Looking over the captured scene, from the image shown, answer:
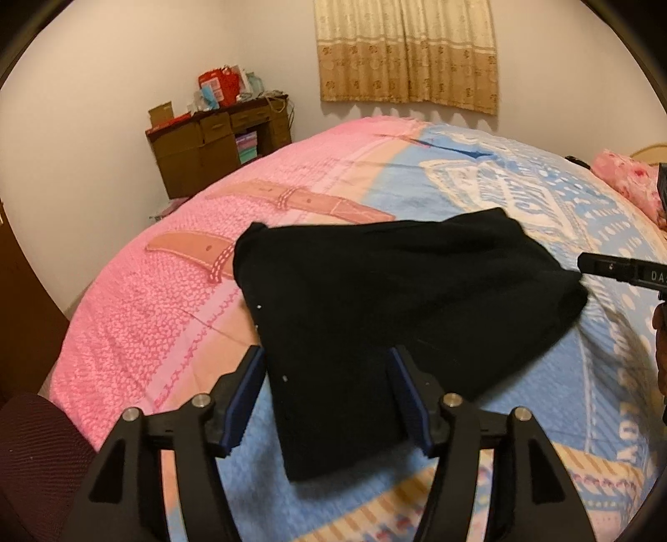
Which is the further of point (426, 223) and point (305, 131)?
point (305, 131)

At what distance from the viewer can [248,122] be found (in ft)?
5.174

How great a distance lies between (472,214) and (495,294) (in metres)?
0.097

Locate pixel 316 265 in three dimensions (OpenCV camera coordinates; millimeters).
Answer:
(-6, -12, 161)

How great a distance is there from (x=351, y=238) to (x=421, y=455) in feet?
0.493

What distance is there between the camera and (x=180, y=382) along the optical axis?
0.492ft

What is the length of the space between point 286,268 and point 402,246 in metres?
0.086

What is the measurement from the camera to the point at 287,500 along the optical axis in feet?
0.343

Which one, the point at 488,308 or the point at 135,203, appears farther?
the point at 135,203

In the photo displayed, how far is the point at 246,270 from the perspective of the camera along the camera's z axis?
16.9cm

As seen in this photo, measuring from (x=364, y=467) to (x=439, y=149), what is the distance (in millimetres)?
684

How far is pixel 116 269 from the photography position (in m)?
0.253

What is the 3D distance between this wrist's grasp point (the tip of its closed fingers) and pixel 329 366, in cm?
1.2

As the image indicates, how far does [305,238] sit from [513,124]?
233.6 cm

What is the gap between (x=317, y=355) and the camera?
0.402 feet

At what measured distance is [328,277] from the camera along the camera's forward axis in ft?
0.509

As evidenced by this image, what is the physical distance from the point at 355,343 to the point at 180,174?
1.864 m

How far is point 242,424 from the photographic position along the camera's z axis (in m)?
0.078

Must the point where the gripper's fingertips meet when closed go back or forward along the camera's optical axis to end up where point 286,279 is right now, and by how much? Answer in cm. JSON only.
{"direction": "forward", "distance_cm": 2.5}

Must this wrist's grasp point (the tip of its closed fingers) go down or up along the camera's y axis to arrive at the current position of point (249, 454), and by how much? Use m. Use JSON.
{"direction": "down", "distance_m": 0.067}

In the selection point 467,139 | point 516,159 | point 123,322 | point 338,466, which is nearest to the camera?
point 338,466

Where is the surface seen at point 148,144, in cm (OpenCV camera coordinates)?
(-131.6, -104.3, 133.2)

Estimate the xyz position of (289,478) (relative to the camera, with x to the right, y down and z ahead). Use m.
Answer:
(-0.016, 0.089, 0.092)

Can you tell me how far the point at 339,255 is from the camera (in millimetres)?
167

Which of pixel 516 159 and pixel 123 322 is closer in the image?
pixel 123 322

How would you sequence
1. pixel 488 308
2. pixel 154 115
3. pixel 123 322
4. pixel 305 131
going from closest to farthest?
pixel 488 308 < pixel 123 322 < pixel 154 115 < pixel 305 131

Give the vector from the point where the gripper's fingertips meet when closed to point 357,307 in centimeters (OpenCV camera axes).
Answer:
(1.9, -2.2, 1.5)
